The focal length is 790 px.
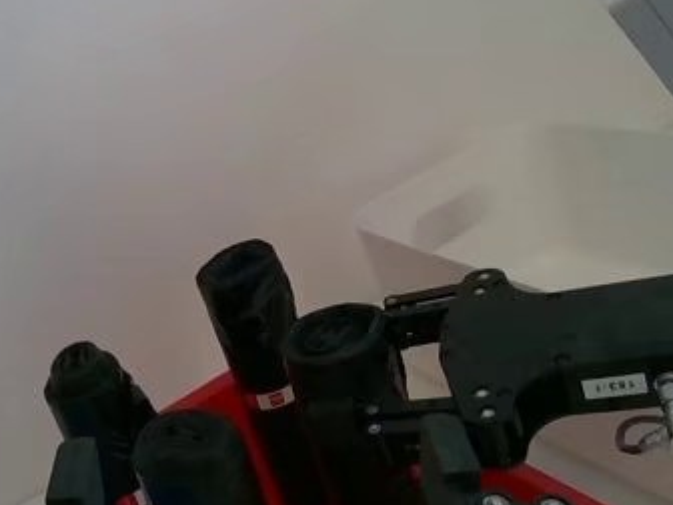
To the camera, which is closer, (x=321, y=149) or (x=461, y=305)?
(x=461, y=305)

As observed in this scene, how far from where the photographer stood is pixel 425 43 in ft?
2.09

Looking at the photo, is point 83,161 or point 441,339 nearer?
point 441,339

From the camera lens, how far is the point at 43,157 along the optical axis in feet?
1.56

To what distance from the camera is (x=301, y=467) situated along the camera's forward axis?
0.43m

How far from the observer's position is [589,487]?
1.455ft

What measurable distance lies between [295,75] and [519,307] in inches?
12.44

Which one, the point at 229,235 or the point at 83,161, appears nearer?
the point at 83,161

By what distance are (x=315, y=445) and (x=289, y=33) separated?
33.3 cm

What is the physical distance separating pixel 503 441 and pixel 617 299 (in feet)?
0.22

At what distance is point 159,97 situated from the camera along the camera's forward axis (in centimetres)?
51.3

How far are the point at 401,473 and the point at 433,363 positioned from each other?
0.21 metres

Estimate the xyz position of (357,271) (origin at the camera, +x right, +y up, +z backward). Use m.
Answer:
(0.015, -0.015, -0.649)

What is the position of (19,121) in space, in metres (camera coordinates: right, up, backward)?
(-0.195, 0.080, -0.461)

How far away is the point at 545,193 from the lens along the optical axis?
627 millimetres

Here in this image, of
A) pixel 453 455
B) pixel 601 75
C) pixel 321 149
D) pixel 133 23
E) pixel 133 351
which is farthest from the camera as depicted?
pixel 601 75

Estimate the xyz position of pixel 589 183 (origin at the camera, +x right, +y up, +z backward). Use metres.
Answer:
(0.182, 0.051, -0.600)

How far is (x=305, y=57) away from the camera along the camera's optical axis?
0.57m

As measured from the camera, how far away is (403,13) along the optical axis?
2.024 feet

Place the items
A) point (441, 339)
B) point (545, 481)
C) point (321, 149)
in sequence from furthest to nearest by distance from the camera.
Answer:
point (321, 149) → point (545, 481) → point (441, 339)

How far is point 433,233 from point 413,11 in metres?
0.18

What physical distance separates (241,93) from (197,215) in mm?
92

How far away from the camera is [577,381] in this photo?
0.28 m
